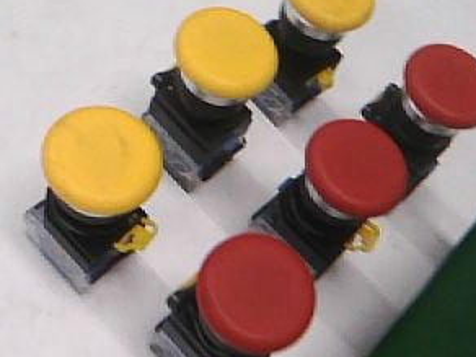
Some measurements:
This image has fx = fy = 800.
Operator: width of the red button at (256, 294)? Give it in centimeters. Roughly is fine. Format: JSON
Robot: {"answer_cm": 4}
